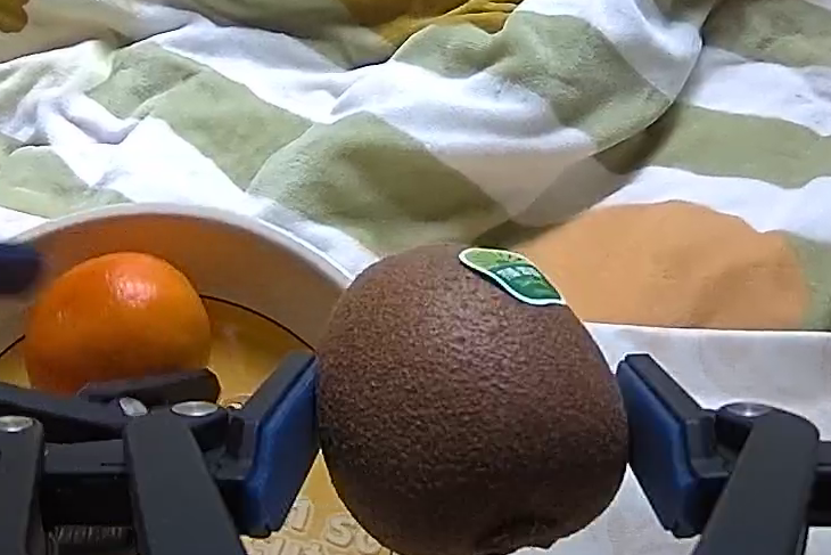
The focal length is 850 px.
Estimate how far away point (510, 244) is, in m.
0.469
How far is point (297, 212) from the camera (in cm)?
45.0
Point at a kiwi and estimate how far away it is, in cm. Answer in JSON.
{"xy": [469, 411], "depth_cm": 11.1}
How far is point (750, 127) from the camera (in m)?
0.542
